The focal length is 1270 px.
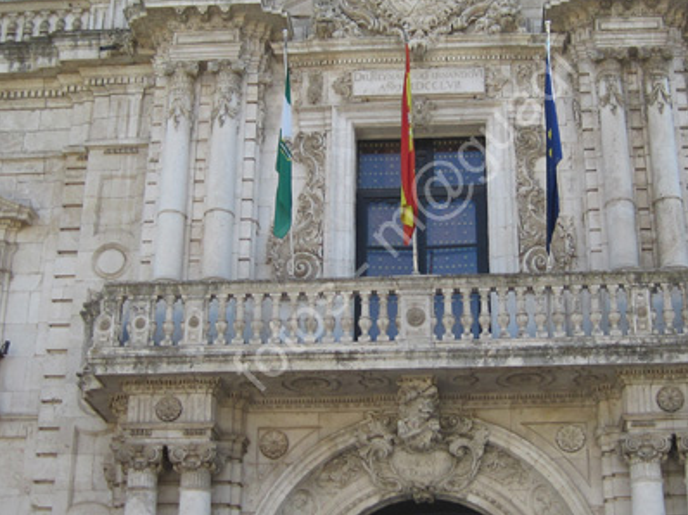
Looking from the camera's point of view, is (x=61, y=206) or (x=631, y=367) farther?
(x=61, y=206)

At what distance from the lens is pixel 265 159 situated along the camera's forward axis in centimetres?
1745

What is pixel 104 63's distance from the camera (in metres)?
18.2

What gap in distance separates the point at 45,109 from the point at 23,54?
0.88m

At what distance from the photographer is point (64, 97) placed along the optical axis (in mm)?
18562

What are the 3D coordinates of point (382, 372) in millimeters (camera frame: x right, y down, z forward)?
(453, 1332, 14774)

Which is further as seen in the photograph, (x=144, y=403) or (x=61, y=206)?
(x=61, y=206)

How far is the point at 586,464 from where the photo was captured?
50.1ft

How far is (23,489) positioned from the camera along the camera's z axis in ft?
53.5

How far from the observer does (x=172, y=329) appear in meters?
15.1

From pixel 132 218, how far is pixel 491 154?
497 cm

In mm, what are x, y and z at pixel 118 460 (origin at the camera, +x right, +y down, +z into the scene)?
(-2641, 2382, 15128)

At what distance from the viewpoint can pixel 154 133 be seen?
697 inches

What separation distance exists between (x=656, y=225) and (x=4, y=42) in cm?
967

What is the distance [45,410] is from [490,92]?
7.26 meters

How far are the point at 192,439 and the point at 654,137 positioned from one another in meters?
7.06

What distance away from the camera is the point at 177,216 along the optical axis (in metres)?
16.8

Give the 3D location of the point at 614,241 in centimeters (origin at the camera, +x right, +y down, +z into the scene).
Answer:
(343, -21, 1598)

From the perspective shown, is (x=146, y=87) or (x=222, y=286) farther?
(x=146, y=87)

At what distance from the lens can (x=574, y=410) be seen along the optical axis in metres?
15.5

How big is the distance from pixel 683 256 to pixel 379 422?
4306 millimetres
